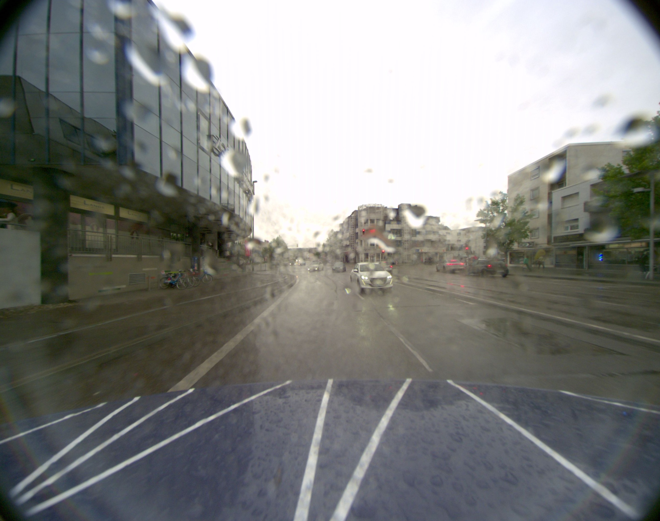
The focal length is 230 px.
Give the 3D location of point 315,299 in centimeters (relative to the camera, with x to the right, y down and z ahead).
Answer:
(-69, 161, 1026)

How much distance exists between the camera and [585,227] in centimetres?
2368

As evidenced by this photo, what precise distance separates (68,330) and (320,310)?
22.2 feet

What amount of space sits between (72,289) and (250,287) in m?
7.78

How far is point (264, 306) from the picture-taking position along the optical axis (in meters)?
9.13

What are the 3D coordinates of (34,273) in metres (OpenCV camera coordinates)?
(-10.43, 0.37, 8.15)

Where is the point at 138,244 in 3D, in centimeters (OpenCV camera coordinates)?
(-1022, -97, 1229)

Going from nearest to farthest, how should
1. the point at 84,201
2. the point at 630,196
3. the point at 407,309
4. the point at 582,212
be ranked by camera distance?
1. the point at 407,309
2. the point at 84,201
3. the point at 630,196
4. the point at 582,212

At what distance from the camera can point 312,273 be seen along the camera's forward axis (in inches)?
1323

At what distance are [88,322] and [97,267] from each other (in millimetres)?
5067

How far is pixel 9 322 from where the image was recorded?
6582 mm

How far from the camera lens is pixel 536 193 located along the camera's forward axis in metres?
32.0

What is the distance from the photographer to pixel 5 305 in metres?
7.41

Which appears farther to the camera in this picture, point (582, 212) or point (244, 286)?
point (582, 212)

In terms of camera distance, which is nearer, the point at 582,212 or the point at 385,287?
the point at 385,287

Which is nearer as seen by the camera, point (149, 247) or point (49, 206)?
point (49, 206)

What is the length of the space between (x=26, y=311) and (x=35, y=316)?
762mm

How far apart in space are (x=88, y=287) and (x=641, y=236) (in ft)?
99.7

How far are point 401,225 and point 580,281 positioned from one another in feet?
193

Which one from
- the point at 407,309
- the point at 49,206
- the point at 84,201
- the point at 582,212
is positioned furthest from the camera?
the point at 582,212

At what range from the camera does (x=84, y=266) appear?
32.3 feet

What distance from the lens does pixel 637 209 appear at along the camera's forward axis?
1475cm

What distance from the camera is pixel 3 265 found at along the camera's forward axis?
737 cm
